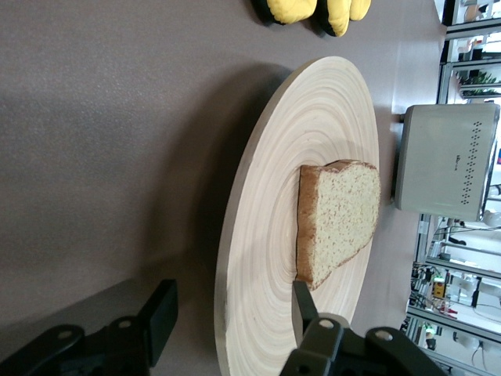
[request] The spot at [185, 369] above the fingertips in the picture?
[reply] No.
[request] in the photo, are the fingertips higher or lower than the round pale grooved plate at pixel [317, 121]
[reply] The fingertips are lower in the photo.
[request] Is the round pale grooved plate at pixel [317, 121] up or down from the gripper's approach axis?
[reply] In the gripper's frame, pointing straight at the round pale grooved plate at pixel [317, 121] requires the gripper to move up.
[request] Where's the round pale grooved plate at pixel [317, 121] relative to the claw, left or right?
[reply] I'm going with right.
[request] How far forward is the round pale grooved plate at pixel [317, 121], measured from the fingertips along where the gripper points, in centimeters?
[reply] The round pale grooved plate at pixel [317, 121]: 10.4 cm.
